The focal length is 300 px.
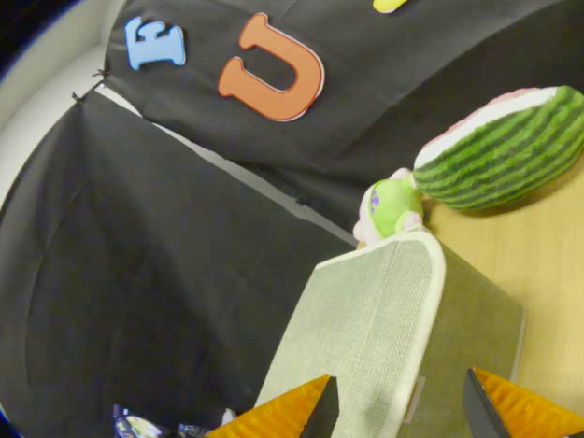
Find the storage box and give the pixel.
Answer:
(391,352)

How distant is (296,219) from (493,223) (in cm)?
77.6

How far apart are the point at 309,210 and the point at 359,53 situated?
690 mm

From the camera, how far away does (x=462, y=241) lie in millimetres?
411

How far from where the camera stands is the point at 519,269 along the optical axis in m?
0.28

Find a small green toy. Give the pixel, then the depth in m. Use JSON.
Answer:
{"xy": [391, 208], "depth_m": 0.506}

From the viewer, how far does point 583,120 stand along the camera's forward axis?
0.736 ft

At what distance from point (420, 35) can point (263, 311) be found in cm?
102.4

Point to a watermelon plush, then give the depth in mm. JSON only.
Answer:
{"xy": [507, 146], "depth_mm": 275}

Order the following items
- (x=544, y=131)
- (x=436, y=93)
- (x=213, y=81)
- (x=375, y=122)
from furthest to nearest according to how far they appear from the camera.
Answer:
(x=213, y=81), (x=375, y=122), (x=436, y=93), (x=544, y=131)

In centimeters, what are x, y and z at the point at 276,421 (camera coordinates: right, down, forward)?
(-1.4, 8.6, 9.1)

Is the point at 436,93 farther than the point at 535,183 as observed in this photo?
Yes

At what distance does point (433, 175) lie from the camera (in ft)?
1.24

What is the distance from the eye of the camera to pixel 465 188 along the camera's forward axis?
0.35 meters

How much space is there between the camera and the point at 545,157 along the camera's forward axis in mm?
257

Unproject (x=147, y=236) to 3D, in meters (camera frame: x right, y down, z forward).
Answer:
(-0.552, 0.052, 1.020)

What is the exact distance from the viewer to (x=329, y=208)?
3.410 feet

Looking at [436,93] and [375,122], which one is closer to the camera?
[436,93]

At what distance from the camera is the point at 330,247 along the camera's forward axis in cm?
108.2

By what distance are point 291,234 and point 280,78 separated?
0.60 meters
